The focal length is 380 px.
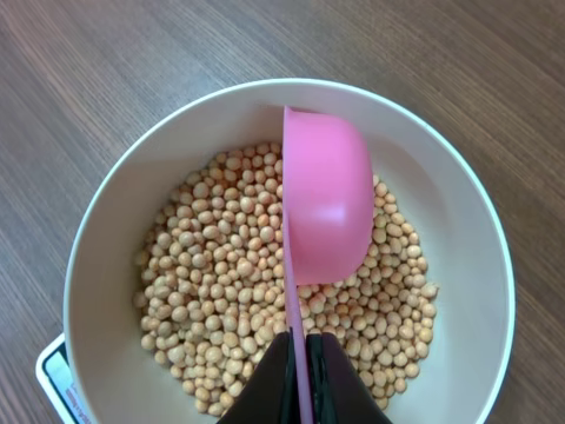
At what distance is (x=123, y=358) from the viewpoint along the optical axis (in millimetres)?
165

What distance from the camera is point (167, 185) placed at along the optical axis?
0.188m

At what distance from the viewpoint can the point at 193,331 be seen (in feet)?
0.576

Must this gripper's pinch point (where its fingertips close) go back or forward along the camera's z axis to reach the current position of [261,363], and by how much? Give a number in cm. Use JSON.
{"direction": "back", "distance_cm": 1.9}

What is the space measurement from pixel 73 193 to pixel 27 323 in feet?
0.289

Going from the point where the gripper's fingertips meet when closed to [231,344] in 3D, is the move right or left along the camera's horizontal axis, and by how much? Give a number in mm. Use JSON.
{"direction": "left", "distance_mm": 29}

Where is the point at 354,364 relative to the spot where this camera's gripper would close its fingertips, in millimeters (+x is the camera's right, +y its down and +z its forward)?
(27, 34, 75)

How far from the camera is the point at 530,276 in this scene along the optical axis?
0.227 m

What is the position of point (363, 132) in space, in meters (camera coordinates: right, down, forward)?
(0.037, -0.036, 0.170)

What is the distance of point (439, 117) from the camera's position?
26.4 centimetres

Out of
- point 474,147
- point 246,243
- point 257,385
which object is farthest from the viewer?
point 474,147

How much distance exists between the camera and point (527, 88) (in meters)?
0.263

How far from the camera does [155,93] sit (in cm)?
29.1

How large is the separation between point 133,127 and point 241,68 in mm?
91

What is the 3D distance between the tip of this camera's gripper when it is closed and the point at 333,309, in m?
0.090

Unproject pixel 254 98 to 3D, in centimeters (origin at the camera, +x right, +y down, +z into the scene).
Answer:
(-1.2, -5.0, 17.0)

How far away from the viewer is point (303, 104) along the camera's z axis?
0.172 m

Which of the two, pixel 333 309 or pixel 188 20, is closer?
pixel 333 309

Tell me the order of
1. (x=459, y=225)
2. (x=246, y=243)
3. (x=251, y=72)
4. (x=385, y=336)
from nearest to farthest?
(x=459, y=225) < (x=385, y=336) < (x=246, y=243) < (x=251, y=72)

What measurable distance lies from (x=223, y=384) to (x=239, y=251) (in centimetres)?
6.2

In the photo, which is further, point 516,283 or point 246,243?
point 516,283

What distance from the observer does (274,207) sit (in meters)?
0.196

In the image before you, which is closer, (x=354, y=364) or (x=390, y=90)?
(x=354, y=364)

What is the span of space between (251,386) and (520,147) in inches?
10.31

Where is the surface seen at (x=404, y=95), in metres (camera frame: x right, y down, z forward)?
(0.089, -0.084, 0.271)

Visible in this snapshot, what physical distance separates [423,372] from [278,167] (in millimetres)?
118

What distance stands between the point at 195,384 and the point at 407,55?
0.259m
